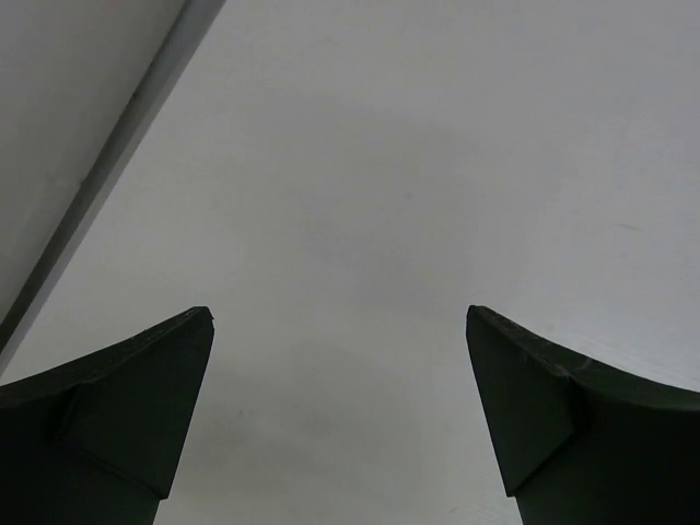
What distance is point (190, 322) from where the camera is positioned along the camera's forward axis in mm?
134

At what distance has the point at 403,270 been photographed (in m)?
0.309

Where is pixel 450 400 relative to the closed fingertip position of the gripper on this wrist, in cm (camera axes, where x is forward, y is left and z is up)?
(12.6, -6.8, -6.9)

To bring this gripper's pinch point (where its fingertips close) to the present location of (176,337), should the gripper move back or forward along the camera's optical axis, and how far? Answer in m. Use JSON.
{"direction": "back", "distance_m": 0.026}

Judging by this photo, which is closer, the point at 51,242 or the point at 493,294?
the point at 493,294

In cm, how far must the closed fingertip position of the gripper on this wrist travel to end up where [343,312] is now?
15.8

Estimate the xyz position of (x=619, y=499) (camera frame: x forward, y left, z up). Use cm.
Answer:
(6.8, -4.3, -3.7)

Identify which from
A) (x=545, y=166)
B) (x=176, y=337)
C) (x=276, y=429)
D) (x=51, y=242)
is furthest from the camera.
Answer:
(x=51, y=242)

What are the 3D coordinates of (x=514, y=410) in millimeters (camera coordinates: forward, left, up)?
(106, -40, -35)

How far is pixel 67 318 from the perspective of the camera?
13.76 inches

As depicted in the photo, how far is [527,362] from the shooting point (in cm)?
9.7

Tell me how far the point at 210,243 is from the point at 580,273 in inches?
10.86

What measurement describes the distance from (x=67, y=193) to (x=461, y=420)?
44.6 cm

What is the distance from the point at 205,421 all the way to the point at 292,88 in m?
0.286

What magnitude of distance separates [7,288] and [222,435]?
29.5cm

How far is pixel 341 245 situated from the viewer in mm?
324

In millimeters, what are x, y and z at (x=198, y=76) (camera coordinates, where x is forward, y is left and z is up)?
(410, 149, 186)

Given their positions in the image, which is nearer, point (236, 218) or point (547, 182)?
point (547, 182)

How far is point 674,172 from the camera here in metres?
0.295

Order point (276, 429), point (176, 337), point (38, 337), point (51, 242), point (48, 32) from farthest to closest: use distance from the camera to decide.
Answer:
point (51, 242) > point (48, 32) > point (38, 337) > point (276, 429) > point (176, 337)

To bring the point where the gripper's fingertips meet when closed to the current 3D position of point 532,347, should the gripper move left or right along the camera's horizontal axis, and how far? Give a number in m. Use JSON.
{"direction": "right", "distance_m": 0.049}

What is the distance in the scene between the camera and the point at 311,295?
316 millimetres

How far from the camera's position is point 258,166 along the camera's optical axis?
0.362 metres

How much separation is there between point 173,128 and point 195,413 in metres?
0.256

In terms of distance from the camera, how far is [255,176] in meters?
0.359

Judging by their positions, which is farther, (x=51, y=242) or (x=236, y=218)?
(x=51, y=242)

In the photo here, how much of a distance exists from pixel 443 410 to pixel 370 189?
0.170 meters
